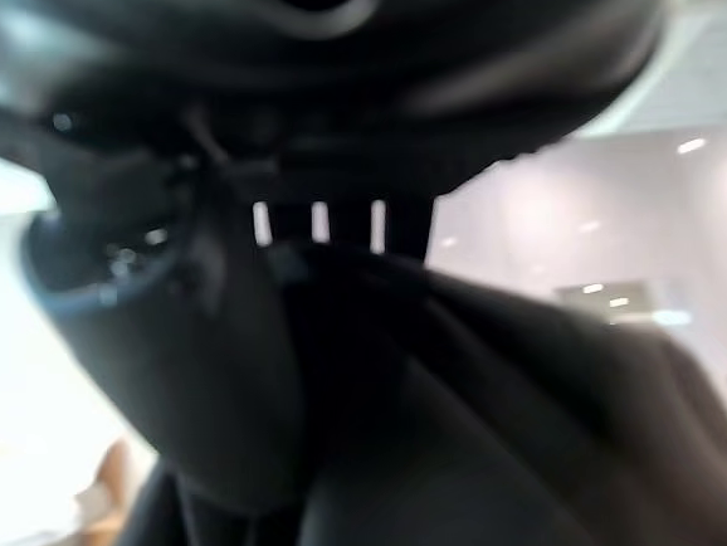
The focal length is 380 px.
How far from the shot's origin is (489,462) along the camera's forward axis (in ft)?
0.210

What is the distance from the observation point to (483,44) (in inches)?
2.37

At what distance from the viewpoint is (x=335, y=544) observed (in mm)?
60

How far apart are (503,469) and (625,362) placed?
3.2cm

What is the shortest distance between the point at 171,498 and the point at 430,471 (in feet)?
0.218

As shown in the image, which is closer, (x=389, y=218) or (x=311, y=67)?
(x=311, y=67)

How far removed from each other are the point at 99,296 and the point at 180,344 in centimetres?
1.3

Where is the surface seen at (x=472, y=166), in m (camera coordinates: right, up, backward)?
(0.022, 0.021, -0.077)

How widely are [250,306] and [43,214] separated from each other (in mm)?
36

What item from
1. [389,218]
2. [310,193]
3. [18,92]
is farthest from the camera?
[389,218]

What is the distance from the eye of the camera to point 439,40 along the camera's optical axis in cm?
6.0

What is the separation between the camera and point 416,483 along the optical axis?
6.2 centimetres

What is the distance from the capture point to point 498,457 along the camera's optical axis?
0.065 m

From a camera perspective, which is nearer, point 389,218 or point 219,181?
point 219,181

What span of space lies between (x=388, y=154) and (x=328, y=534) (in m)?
0.066

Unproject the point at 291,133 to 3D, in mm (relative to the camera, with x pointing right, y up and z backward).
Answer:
(-12, 23, -63)

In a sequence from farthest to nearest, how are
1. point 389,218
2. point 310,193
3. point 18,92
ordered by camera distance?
point 389,218, point 310,193, point 18,92

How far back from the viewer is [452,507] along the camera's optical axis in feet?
0.196

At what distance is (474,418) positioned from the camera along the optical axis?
0.070 m

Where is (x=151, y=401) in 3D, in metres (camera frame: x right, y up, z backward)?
(-0.035, -0.021, -0.061)

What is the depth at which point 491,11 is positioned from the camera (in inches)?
2.32

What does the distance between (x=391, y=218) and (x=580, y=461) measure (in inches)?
3.74

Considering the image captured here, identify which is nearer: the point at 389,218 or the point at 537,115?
the point at 537,115
